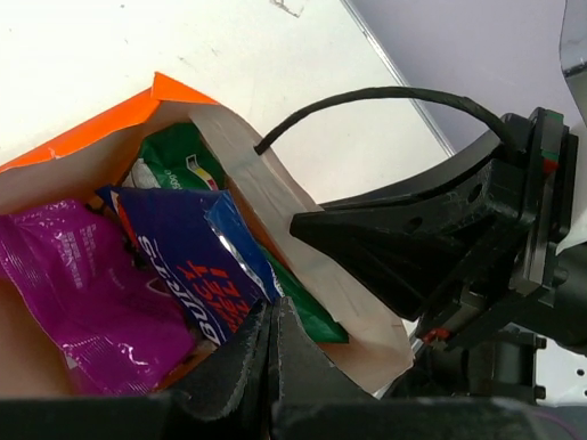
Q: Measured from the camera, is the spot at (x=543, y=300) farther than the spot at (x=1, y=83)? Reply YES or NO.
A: NO.
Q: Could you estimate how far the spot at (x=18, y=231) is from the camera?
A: 23.3 centimeters.
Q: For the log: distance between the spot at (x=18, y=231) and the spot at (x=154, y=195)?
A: 11.4 centimeters.
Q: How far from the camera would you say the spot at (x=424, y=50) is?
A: 66.1 centimeters.
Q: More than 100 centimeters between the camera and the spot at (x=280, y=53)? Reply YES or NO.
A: NO.
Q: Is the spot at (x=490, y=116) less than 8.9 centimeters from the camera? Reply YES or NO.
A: NO.
